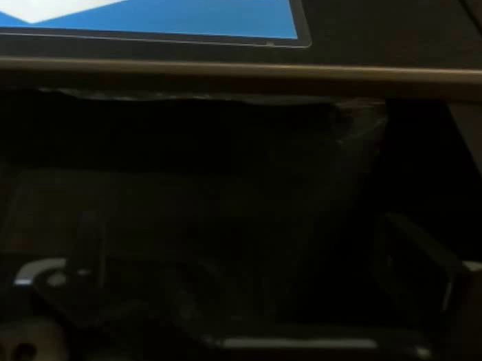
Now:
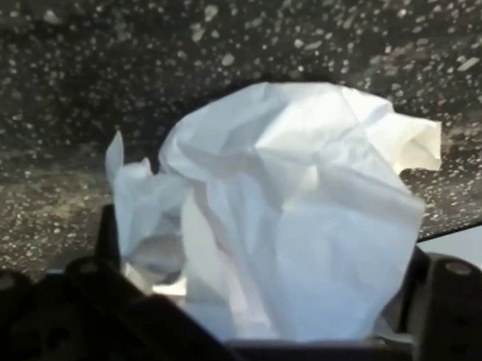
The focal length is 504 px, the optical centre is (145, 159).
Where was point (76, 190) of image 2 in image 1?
out of view
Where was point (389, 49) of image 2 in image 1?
out of view
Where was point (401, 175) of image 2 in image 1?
out of view
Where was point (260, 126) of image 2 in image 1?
out of view
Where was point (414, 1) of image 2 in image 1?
out of view
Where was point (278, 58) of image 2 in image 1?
out of view
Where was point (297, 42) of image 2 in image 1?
out of view
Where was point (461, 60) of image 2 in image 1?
out of view
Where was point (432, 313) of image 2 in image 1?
on the gripper
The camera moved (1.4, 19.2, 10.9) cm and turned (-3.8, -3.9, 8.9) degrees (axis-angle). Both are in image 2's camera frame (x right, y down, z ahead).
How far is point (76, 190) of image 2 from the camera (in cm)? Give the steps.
In image 1: out of view, so can't triangulate
Depth by eye ~ 18.8 cm
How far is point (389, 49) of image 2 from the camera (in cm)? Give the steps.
In image 1: out of view, so can't triangulate
Depth by eye ~ 13.8 cm
